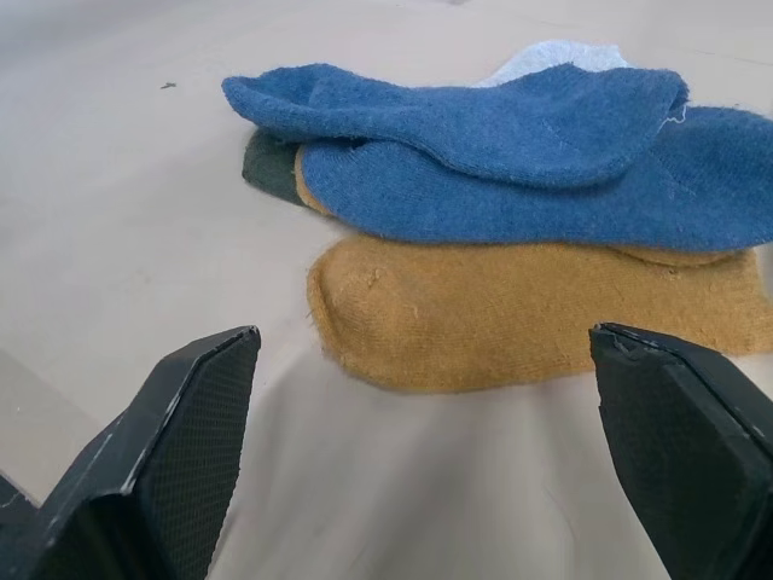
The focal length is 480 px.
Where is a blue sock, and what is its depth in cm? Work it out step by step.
Pixel: (564, 126)
Opposite edges: (260, 125), (661, 125)
Size in pixels = 661 − 260 = 401 px
Actual size ≈ 14.6 cm
Depth = focal length × actual size / size in pixels = 480 × 14.6 / 401 = 17.5 cm
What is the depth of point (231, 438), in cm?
8.4
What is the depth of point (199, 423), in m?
0.071
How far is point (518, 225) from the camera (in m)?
0.155
